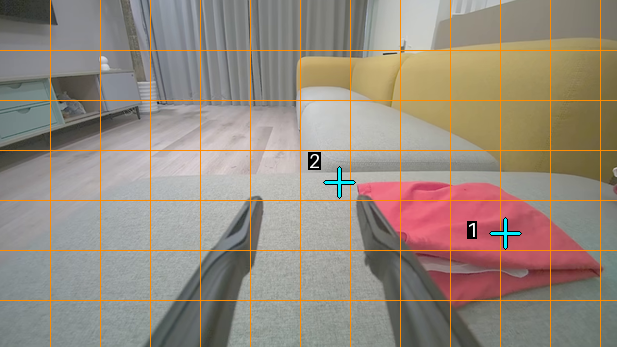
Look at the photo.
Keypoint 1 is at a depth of 22.6 cm.
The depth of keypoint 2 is 41.7 cm.
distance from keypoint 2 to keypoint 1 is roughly 23.9 cm
